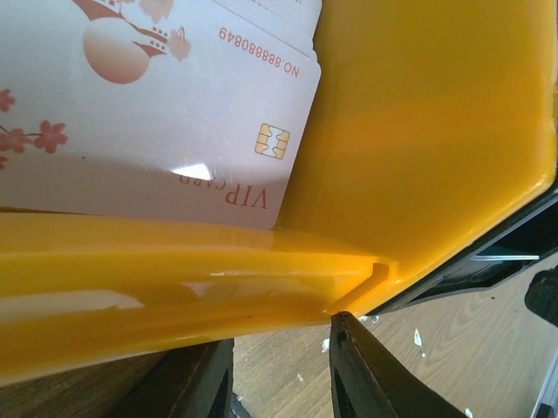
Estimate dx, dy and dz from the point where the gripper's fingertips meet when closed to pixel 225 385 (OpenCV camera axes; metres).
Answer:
(-0.015, 0.012, -0.004)

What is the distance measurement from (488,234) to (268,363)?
0.084 metres

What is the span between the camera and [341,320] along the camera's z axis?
0.087 metres

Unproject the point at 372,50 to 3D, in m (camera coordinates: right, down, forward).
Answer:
(0.027, -0.046, 0.098)

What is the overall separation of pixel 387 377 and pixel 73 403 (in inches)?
2.96

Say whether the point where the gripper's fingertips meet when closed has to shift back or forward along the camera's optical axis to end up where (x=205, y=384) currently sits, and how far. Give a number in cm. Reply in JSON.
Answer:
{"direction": "back", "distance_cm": 2.4}

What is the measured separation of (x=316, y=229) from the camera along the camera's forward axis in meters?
0.104

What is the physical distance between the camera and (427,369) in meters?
0.206

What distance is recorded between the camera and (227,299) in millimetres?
67

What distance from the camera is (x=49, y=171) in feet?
0.226

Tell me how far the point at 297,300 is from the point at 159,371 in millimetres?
33

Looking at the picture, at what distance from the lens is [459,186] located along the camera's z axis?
8.0 cm

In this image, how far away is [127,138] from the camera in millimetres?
77

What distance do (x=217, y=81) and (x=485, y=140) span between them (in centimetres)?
6.5

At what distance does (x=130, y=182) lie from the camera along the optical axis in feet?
0.260

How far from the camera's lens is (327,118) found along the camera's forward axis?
0.105 meters

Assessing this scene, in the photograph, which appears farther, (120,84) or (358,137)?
(358,137)

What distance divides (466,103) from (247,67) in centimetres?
5.5

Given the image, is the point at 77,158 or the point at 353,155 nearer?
the point at 77,158

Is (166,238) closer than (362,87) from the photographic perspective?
Yes

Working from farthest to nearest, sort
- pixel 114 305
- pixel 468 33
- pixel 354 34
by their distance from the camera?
pixel 354 34 > pixel 468 33 > pixel 114 305

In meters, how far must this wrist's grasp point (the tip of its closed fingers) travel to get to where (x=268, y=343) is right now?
0.031

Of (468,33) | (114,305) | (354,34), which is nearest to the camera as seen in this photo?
(114,305)

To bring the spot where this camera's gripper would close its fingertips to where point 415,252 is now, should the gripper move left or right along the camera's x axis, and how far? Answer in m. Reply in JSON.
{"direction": "right", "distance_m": 0.034}

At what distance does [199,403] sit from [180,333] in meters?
0.016

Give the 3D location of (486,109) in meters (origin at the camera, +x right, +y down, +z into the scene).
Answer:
(0.048, -0.024, 0.077)

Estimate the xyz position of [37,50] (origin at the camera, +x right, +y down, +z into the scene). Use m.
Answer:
(-0.044, -0.030, 0.062)
